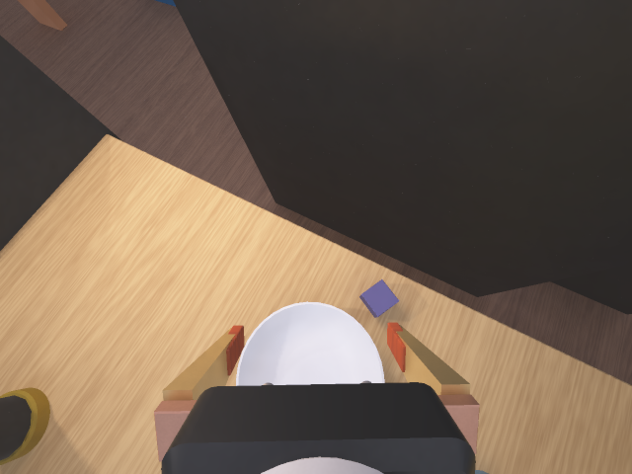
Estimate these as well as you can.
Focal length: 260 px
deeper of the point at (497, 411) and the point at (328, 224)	the point at (328, 224)
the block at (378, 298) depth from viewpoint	14.3 inches
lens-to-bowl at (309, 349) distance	14.9 inches
